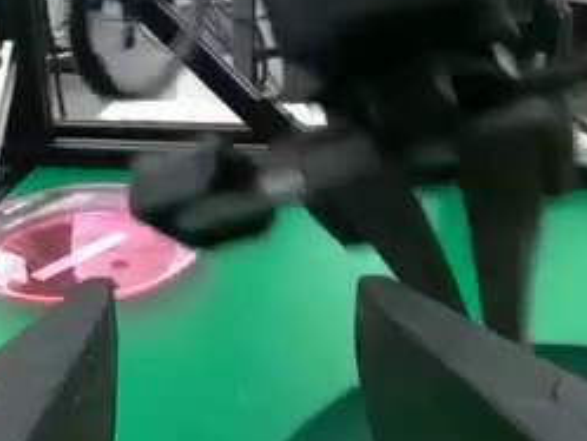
Input: How far away from the viewer does the spot at (180, 270) sit (inches)?
Output: 17.8 in
Input: How far away from the viewer does the spot at (489, 270) sit (inches)?
Output: 8.7 in
Input: How far away from the viewer does the spot at (258, 206) sit (inches)?
Output: 9.7 in
Input: How far away from the viewer does the spot at (180, 402) sit (inches)?
Output: 13.8 in
Input: How far away from the viewer does the spot at (206, 119) sit (inches)?
Output: 25.6 in
Input: How far away from the viewer does the spot at (50, 34) sit (inches)?
Output: 23.4 in
Input: how far away is the spot at (38, 255) from the camera in this shot
Use inches.
Output: 18.2 in
